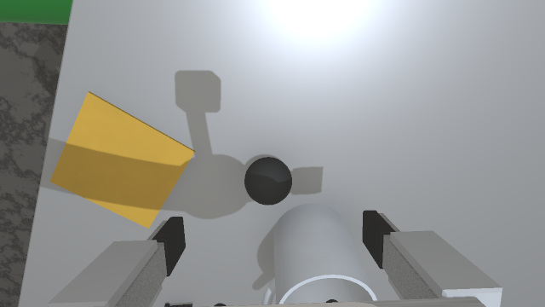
camera proximity the tile @ [120, 161] vs point [441, 230] ... the tile @ [120, 161]
line length the tile @ [120, 161] to the ball @ [268, 181] ... 0.142m
point [116, 160] compared to point [247, 13], nearer ... point [247, 13]
point [441, 230] → point [413, 65] length ... 0.182m
the ball @ [268, 181] distance from lens ... 0.241m
Euclidean point [309, 143]–point [163, 77] ... 0.140m
point [247, 13] to point [88, 79] straight line ... 0.144m
